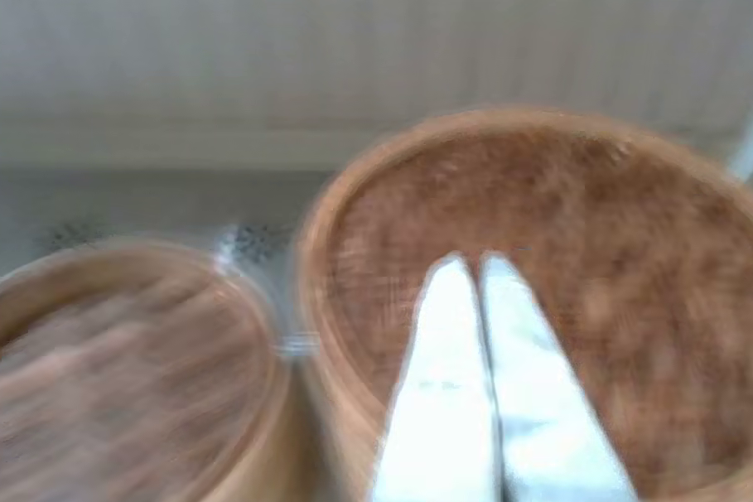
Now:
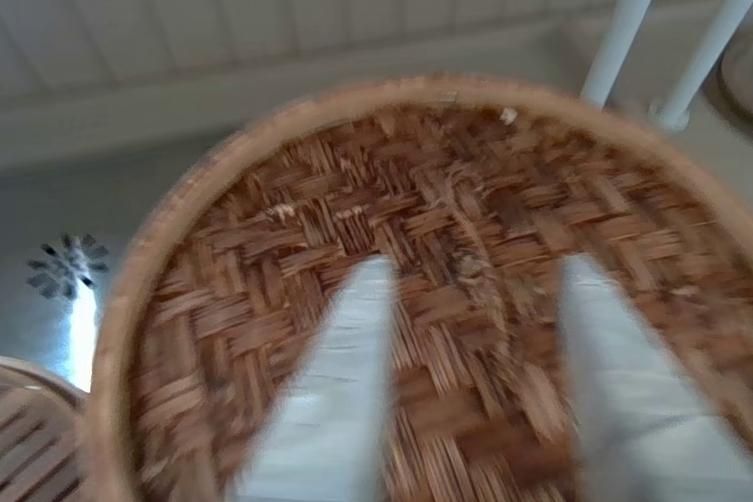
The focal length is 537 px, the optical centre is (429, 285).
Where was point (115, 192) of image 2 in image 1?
[307, 200]
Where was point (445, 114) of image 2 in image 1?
[575, 155]
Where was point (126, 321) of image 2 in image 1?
[330, 218]
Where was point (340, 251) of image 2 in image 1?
[475, 218]
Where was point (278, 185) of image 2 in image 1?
[445, 170]
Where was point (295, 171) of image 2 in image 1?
[458, 165]
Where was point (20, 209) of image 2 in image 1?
[239, 197]
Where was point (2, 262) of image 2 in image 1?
[216, 229]
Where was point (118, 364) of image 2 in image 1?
[319, 240]
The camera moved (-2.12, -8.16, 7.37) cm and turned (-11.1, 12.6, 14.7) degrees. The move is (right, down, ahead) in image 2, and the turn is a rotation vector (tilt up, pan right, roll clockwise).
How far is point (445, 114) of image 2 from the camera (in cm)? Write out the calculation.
Match in image 1: (575, 155)
Lens distortion: small
Without the rotation = (575, 155) rotated by (11.1, -12.6, -14.7) degrees = (408, 24)
Disparity in y = 24 - 114 = -90 px
Pixels from centre = 24 - 285 = -261 px
Depth = (focal length * move down - pixels from centre * move ahead) / disparity = (537 * (-8.16) - (-261) * 7.37) / (-90) = (-4381.92 - (-1923.57)) / (-90) = -2458.35 / (-90) = 27.3 cm
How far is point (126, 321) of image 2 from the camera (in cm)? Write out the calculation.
Match in image 1: (330, 218)
Lens distortion: small
Without the rotation = (330, 218) rotated by (11.1, -12.6, -14.7) degrees = (164, 147)
Disparity in y = 147 - 321 = -174 px
Pixels from centre = 147 - 285 = -138 px
Depth = (focal length * move down - pixels from centre * move ahead) / disparity = (537 * (-8.16) - (-138) * 7.37) / (-174) = (-4381.92 - (-1017.06)) / (-174) = -3364.86 / (-174) = 19.3 cm
